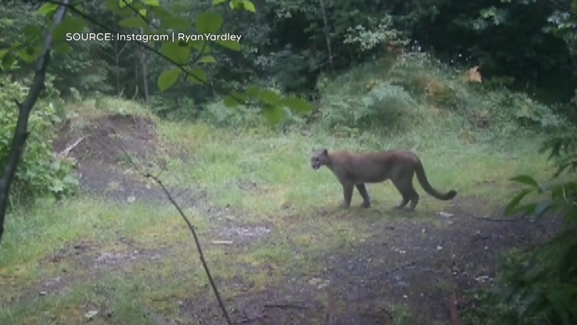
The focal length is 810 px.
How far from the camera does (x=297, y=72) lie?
15664 millimetres

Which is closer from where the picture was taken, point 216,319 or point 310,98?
point 216,319

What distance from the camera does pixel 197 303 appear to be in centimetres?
542

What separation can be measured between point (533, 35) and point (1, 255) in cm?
1203

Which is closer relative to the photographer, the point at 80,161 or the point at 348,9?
the point at 80,161

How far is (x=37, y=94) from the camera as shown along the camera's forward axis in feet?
3.36

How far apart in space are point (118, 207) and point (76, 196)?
71cm

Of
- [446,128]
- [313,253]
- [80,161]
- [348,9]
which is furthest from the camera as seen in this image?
[348,9]

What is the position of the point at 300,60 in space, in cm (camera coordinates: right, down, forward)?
(23, -197, 1577)

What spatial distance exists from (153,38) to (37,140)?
24.1 feet

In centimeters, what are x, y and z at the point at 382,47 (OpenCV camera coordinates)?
(175, -213, 1510)

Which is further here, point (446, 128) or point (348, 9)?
point (348, 9)

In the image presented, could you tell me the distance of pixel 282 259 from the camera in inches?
253

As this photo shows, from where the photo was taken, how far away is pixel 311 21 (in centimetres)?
1597

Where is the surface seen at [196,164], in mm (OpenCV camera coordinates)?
(-1219, 26, 10711)

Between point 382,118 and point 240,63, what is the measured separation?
405 centimetres

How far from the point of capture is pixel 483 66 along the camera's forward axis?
15.5 metres

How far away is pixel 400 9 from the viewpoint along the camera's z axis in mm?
16062

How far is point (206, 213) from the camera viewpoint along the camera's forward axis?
826cm

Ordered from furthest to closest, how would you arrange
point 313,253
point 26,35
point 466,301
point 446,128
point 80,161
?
point 446,128 → point 80,161 → point 313,253 → point 466,301 → point 26,35

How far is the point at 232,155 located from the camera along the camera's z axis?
11023 millimetres

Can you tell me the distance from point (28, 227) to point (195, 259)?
6.33 ft

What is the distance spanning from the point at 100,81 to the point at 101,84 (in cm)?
7
